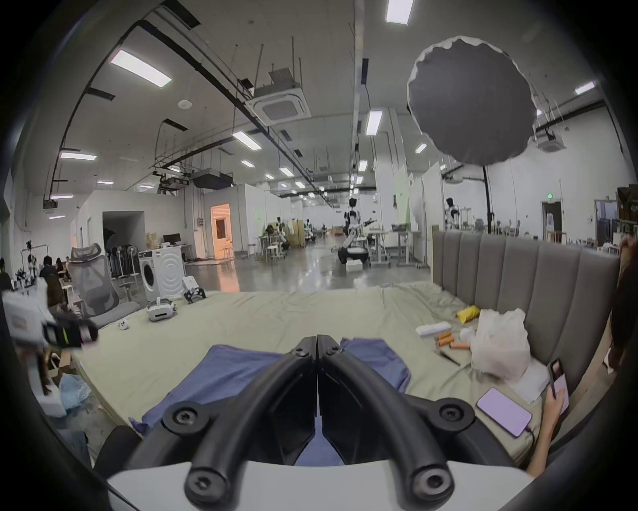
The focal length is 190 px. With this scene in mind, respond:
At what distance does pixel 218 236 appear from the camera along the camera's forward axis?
7.372 meters

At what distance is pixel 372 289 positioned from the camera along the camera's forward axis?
3.848ft

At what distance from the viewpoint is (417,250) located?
3809 millimetres

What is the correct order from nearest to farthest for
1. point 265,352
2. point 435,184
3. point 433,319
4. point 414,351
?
point 414,351
point 265,352
point 433,319
point 435,184

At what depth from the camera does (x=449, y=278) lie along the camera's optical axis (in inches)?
34.91

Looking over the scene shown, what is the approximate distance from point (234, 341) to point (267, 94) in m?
3.590

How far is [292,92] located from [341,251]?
3446mm

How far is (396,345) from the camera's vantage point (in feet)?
1.875

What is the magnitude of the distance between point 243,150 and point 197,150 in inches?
99.61

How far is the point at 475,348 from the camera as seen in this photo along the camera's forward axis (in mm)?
373

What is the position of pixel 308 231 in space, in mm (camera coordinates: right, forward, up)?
(-411, 7442, 975)

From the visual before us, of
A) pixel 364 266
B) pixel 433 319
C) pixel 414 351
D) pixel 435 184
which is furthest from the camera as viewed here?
pixel 364 266

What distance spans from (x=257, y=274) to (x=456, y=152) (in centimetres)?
417.1

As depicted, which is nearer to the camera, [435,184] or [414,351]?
[414,351]

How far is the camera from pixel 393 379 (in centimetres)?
41.7

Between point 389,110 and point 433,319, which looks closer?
point 433,319

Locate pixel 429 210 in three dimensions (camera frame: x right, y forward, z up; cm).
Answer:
(194.9, 292.0, 79.9)

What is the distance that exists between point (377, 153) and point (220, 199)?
6.412m

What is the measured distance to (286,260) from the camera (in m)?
5.571

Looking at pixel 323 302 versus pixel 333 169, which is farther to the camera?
pixel 333 169

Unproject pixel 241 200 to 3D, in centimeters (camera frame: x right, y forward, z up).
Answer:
(-308.7, 693.0, 219.7)

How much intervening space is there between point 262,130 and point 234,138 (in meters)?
0.980

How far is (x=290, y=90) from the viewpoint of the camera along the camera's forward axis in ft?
7.672
